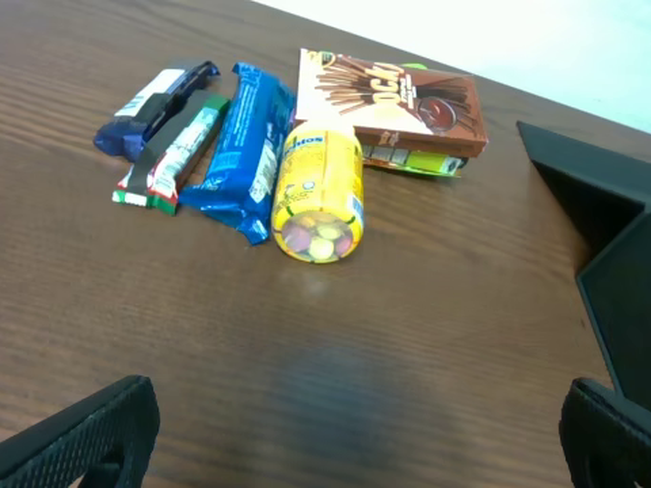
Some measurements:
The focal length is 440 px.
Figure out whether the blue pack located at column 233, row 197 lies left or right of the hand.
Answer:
left
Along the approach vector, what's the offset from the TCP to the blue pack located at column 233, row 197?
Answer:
17.6 cm
